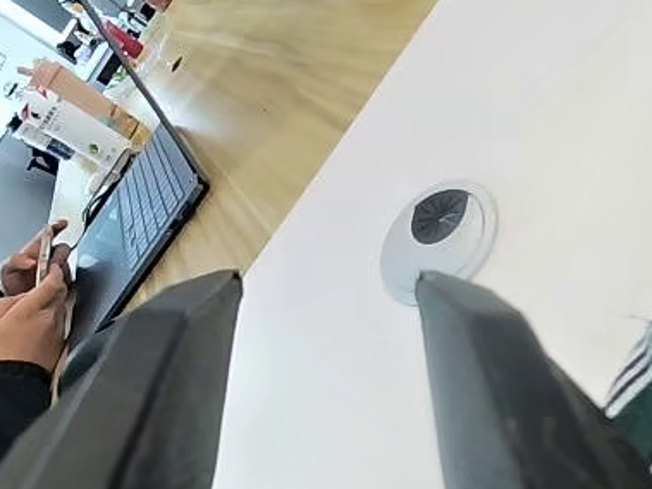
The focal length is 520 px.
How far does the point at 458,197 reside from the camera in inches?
8.88

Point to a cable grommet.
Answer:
[442, 224]

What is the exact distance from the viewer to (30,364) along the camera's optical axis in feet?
1.76

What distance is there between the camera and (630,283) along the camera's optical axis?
6.18 inches

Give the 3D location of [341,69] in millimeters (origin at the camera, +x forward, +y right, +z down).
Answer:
(380, 11, -129)

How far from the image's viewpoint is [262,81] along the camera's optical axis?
484mm

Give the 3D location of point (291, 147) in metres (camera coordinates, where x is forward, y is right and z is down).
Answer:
(0.381, -0.025, -0.072)

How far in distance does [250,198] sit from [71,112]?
50.5cm

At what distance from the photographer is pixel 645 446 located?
0.435 feet

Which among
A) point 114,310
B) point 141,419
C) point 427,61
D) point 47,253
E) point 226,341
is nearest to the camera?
point 141,419

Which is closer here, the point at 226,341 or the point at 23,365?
the point at 226,341

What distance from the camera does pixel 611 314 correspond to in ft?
0.52

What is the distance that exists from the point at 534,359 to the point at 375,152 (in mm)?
227

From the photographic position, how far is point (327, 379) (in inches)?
9.14

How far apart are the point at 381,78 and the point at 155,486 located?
1.016 ft

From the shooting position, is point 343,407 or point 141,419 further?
point 343,407

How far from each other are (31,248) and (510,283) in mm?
701

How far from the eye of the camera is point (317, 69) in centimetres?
41.0
